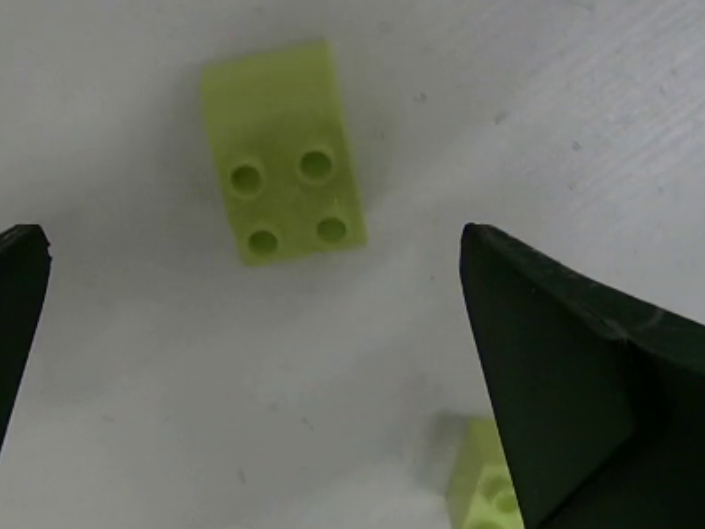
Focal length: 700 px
If a banner gradually covered the image from the top down, which of the small pale yellow-green plastic brick located at (486, 519) or the small green brick located at (273, 104) would be hidden first?
the small green brick
Trimming the image from the top edge downward, which of the small green brick located at (273, 104) or the small pale yellow-green plastic brick located at (486, 519) stays visible longer?
the small pale yellow-green plastic brick
If sunlight bounced off a mirror at the small pale yellow-green plastic brick located at (486, 519) and landed on the small green brick located at (273, 104), which way in the frame would the reflected light travel, left or right?
left
